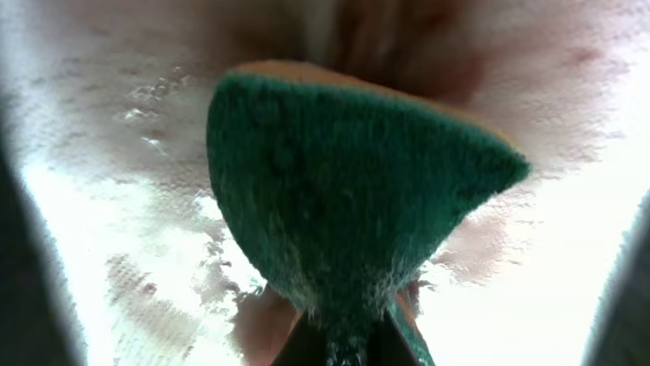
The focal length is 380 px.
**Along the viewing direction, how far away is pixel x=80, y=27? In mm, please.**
92

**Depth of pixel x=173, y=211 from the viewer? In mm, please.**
109

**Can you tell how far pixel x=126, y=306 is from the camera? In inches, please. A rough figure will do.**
5

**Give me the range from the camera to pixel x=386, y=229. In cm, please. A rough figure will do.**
8

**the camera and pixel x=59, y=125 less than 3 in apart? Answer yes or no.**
no

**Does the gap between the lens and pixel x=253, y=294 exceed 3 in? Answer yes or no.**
yes

